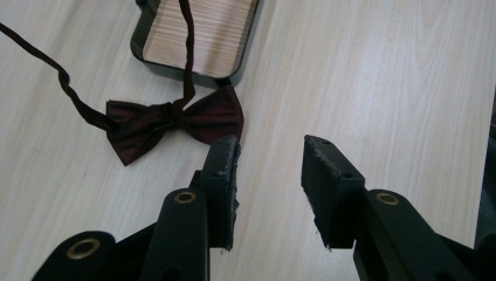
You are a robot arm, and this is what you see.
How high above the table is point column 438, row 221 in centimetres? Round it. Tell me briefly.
Point column 438, row 221 is 0 cm above the table.
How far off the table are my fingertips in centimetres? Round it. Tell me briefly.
The tool tip's height over the table is 12 cm.
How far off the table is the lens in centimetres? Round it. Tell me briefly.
The lens's height over the table is 23 cm.
